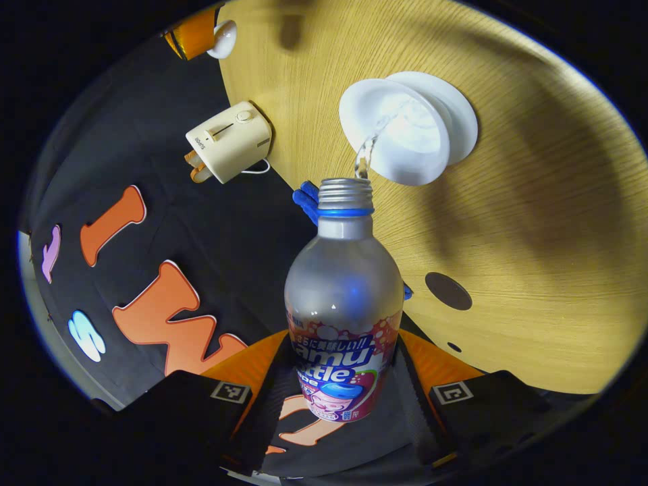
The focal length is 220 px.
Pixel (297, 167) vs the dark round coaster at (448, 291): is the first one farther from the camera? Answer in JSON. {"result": true}
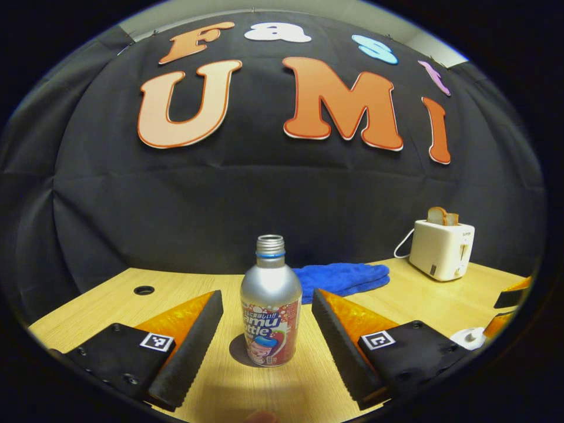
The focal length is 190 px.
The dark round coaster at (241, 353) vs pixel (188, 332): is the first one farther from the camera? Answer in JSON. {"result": true}
